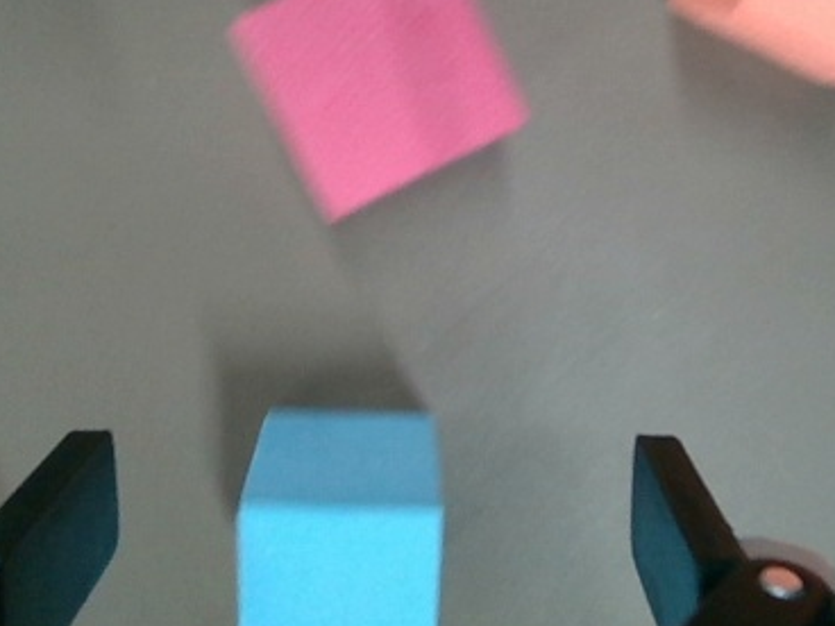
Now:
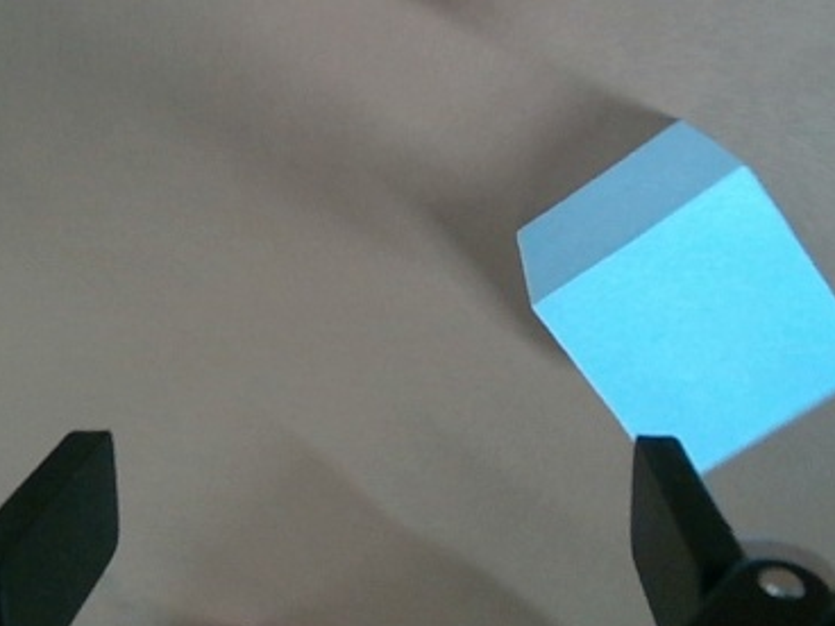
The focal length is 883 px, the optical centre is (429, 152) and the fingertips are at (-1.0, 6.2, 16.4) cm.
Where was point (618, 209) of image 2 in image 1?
[343, 466]
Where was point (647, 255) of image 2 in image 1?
[334, 525]
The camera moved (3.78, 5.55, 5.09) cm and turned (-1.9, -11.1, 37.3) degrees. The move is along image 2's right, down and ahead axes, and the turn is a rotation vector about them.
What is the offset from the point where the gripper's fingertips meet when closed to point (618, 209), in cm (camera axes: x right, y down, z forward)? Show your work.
Match in image 1: (343, 466)
Lens distortion: small
Corrected for the turn = (343, 466) rotated by (1.9, 11.1, -37.3) degrees = (704, 375)
Shift in y = 375 - 209 = 166 px
Pixels from centre = 375 - 152 = 223 px
Depth = (focal length * move down - pixels from centre * move ahead) / shift = (883 * 5.55 - 223 * 5.09) / 166 = (4900.65 - 1135.07) / 166 = 3765.58 / 166 = 22.7 cm
Right of the camera = (x - centre x) * depth / focal length = (618 - 429) * 22.7 / 883 = 4.9 cm
Down from the camera = (y - centre y) * depth / focal length = (209 - 152) * 22.7 / 883 = 1.5 cm
Offset = (right, down, depth) - fingertips = (4.9, 1.5, 22.7) - (-1.0, 6.2, 16.4) = (5.9, -4.7, 6.3) cm
Between the fingers? no
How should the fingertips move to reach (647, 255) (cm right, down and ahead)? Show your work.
Match in image 1: (334, 525)
Lens distortion: small
Corrected for the turn = (334, 525) rotated by (1.9, 11.1, -37.3) degrees = (733, 428)
Shift in y = 428 - 255 = 173 px
Pixels from centre = 428 - 152 = 276 px
Depth = (focal length * move down - pixels from centre * move ahead) / shift = (883 * 5.55 - 276 * 5.09) / 173 = (4900.65 - 1404.84) / 173 = 3495.81 / 173 = 20.2 cm
Right of the camera = (x - centre x) * depth / focal length = (647 - 429) * 20.2 / 883 = 5.0 cm
Down from the camera = (y - centre y) * depth / focal length = (255 - 152) * 20.2 / 883 = 2.4 cm
Offset = (right, down, depth) - fingertips = (5.0, 2.4, 20.2) - (-1.0, 6.2, 16.4) = (6.0, -3.8, 3.8) cm
Between the fingers? no
